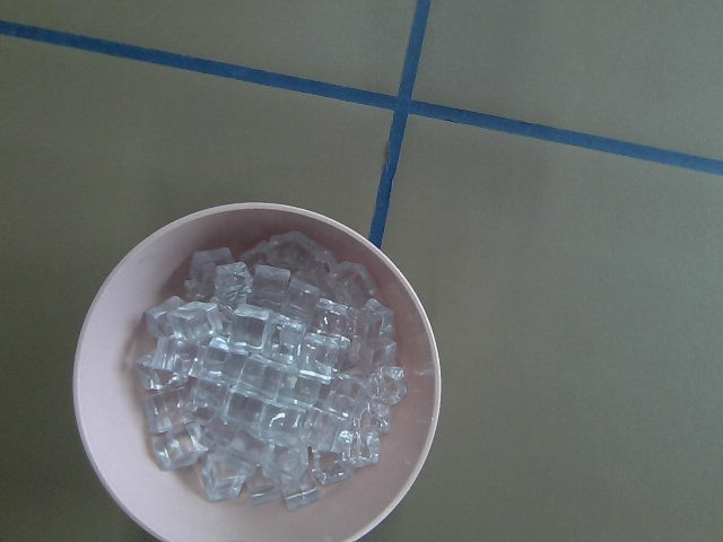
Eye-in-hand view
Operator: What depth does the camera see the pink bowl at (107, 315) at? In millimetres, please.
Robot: 298 mm.
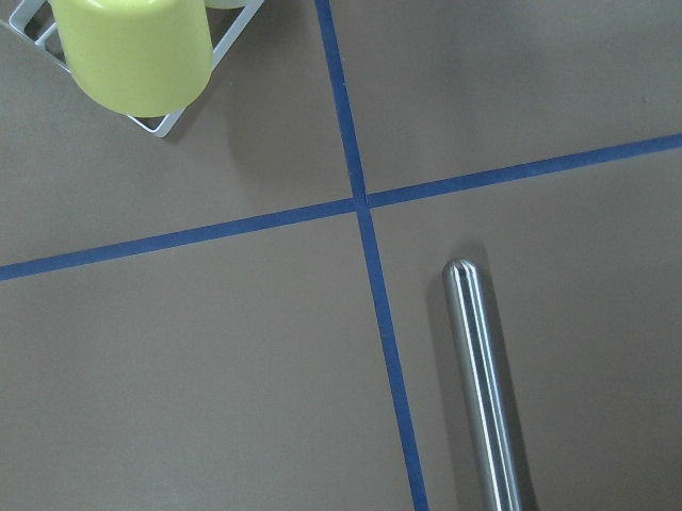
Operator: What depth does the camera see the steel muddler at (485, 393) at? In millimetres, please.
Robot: 324 mm.
